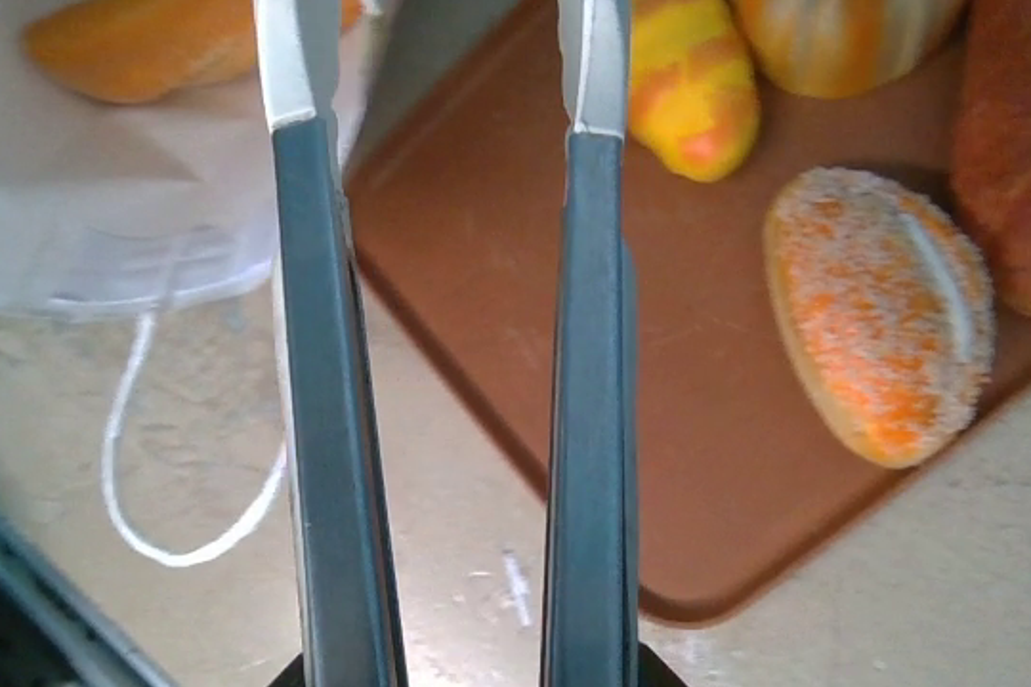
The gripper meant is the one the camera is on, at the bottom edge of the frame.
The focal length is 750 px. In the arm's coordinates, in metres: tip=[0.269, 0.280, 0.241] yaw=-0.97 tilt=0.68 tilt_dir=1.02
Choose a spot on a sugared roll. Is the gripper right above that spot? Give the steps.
Sugared roll: pixel (883, 308)
Where the gripper would land: (475, 681)
Error right in the picture ~ 0.084 m
Error up in the picture ~ 0.088 m
Picture right, in the arm's axes = (cos(yaw), sin(yaw)) = (cos(-0.97), sin(-0.97)) = (0.565, -0.825)
Picture up, in the arm's axes = (-sin(yaw), cos(yaw)) = (0.825, 0.565)
Move = error right * picture right + error up * picture up = 0.084 * (0.565, -0.825) + 0.088 * (0.825, 0.565) = (0.120, -0.020) m
New position = tip + move = (0.269, 0.280) + (0.120, -0.020) = (0.389, 0.260) m
Distance to move = sqrt(0.120**2 + (-0.020)**2) = 0.122 m
Lined up (within 0.02 m)? 0.122 >= 0.02, so no
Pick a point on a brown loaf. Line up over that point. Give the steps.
Brown loaf: pixel (1018, 145)
Where the gripper would land: (475, 681)
Error right in the picture ~ 0.130 m
Error up in the picture ~ 0.142 m
Picture right, in the arm's axes = (cos(yaw), sin(yaw)) = (cos(-0.97), sin(-0.97)) = (0.565, -0.825)
Picture up, in the arm's axes = (-sin(yaw), cos(yaw)) = (0.825, 0.565)
Move = error right * picture right + error up * picture up = 0.130 * (0.565, -0.825) + 0.142 * (0.825, 0.565) = (0.191, -0.027) m
New position = tip + move = (0.269, 0.280) + (0.191, -0.027) = (0.460, 0.253) m
Distance to move = sqrt(0.191**2 + (-0.027)**2) = 0.193 m
Lined up already (within 0.02 m)? 0.193 >= 0.02, so no
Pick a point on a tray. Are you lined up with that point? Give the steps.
Tray: pixel (694, 355)
Where the gripper would land: (475, 681)
Error right in the picture ~ 0.021 m
Error up in the picture ~ 0.089 m
Picture right, in the arm's axes = (cos(yaw), sin(yaw)) = (cos(-0.97), sin(-0.97)) = (0.565, -0.825)
Picture up, in the arm's axes = (-sin(yaw), cos(yaw)) = (0.825, 0.565)
Move = error right * picture right + error up * picture up = 0.021 * (0.565, -0.825) + 0.089 * (0.825, 0.565) = (0.085, 0.033) m
New position = tip + move = (0.269, 0.280) + (0.085, 0.033) = (0.354, 0.313) m
Distance to move = sqrt(0.085**2 + 0.033**2) = 0.091 m
Lined up (within 0.02 m)? 0.091 >= 0.02, so no
